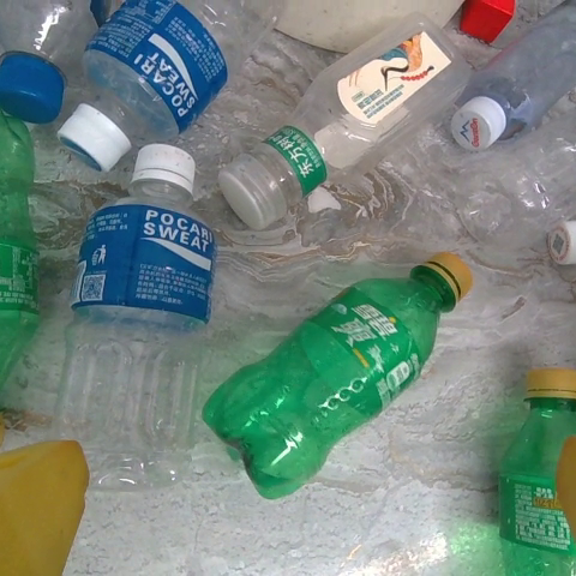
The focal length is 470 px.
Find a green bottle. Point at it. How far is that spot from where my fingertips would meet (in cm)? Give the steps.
Where the fingertips would meet: pixel (319, 465), depth ~ 9.3 cm
Green bottle: pixel (330, 373), depth ~ 21.4 cm
Ahead = object depth - fingertip depth = 21.4 - 9.3 = 12.1 cm
Right of the fingertips ~ 0.7 cm
Down from the fingertips ~ 0.4 cm
Straight-line distance = sqrt(ahead**2 + right**2 + down**2) = sqrt(12.1**2 + 0.7**2 + 0.4**2) = 12.1 cm
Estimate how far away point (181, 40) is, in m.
0.236
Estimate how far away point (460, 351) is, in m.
0.299
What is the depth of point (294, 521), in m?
0.249
